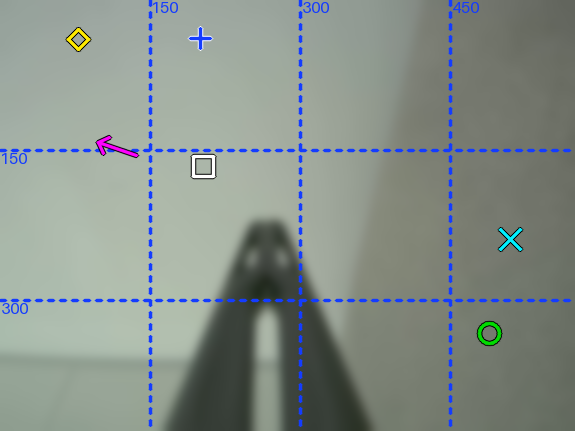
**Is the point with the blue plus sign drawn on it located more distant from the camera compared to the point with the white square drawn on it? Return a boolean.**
False

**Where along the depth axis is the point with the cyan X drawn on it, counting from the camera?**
About 6.7 inches.

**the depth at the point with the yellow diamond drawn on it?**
About 17.4 inches.

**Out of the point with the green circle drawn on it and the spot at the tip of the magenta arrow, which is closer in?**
The point with the green circle drawn on it.

